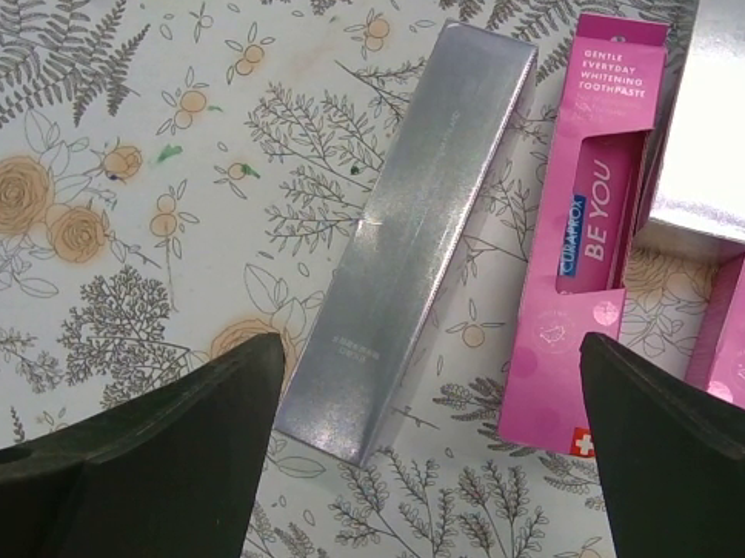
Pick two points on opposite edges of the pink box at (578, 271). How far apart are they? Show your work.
Actual size ≈ 17.2 cm
Opposite edges: (545, 450), (625, 20)
Size in the image = √((625 − 545)² + (450 − 20)²) = 437 px
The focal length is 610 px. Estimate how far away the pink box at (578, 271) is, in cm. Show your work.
Depth = focal length × actual size / size in the image = 610 × 17.2 / 437 = 24.0 cm
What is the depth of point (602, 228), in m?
0.23
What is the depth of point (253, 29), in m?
0.29
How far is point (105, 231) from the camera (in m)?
0.28
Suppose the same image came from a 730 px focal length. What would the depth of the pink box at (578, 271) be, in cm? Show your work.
Depth = focal length × actual size / size in the image = 730 × 17.2 / 437 = 28.7 cm
